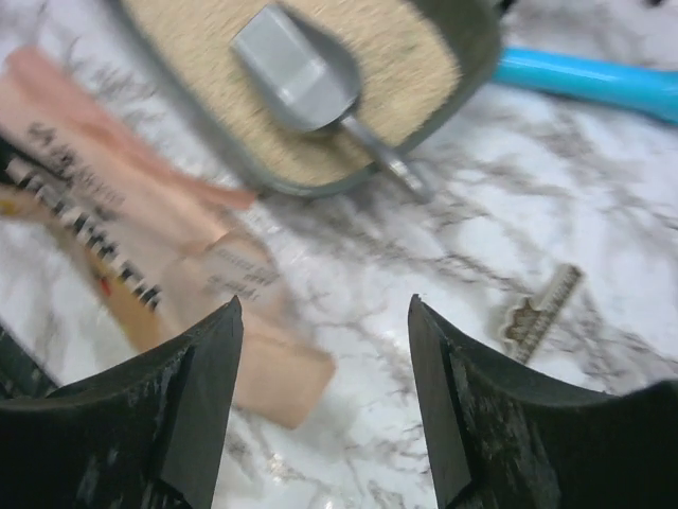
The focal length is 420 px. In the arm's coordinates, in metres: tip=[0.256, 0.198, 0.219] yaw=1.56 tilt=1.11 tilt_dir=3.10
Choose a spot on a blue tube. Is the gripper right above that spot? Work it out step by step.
Blue tube: at (646, 90)
Where the gripper would land: (322, 337)
Offset right in the image ≈ 0.299 m
Offset up in the image ≈ 0.216 m
Image right, in the arm's axes = (cos(yaw), sin(yaw)) = (cos(1.56), sin(1.56)) = (0.011, 1.000)
Image up, in the arm's axes = (-sin(yaw), cos(yaw)) = (-1.000, 0.011)
Move = offset right * image right + offset up * image up = 0.299 * (0.011, 1.000) + 0.216 * (-1.000, 0.011) = (-0.213, 0.301) m
New position = tip + move = (0.256, 0.198) + (-0.213, 0.301) = (0.043, 0.499) m
Length of the move = sqrt((-0.213)^2 + 0.301^2) = 0.369 m
Lined up (within 0.02 m)? 0.369 >= 0.02, so no
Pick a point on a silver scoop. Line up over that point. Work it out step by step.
Silver scoop: at (304, 74)
Where the gripper would land: (322, 337)
Offset right in the image ≈ -0.015 m
Offset up in the image ≈ 0.220 m
Image right, in the arm's axes = (cos(yaw), sin(yaw)) = (cos(1.56), sin(1.56)) = (0.011, 1.000)
Image up, in the arm's axes = (-sin(yaw), cos(yaw)) = (-1.000, 0.011)
Move = offset right * image right + offset up * image up = -0.015 * (0.011, 1.000) + 0.220 * (-1.000, 0.011) = (-0.220, -0.013) m
New position = tip + move = (0.256, 0.198) + (-0.220, -0.013) = (0.036, 0.185) m
Length of the move = sqrt((-0.220)^2 + (-0.013)^2) = 0.220 m
Lined up already (within 0.02 m)? 0.220 >= 0.02, so no
